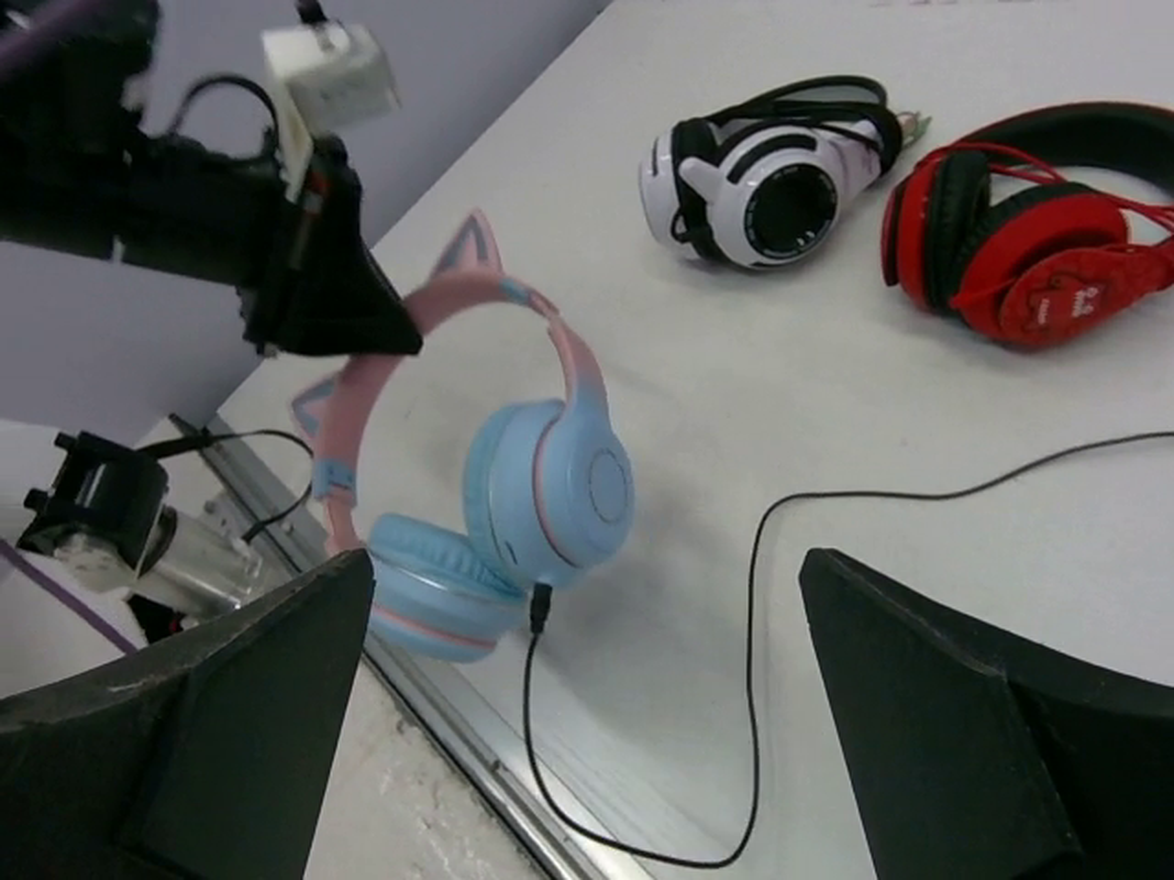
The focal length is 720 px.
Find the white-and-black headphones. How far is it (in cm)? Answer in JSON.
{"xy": [747, 184], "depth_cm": 46.6}
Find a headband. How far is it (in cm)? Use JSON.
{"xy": [332, 411], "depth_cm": 42.1}
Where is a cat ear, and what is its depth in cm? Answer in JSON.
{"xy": [470, 248], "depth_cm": 40.9}
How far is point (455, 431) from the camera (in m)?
0.585
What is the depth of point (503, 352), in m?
0.611
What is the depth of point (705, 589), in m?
0.416
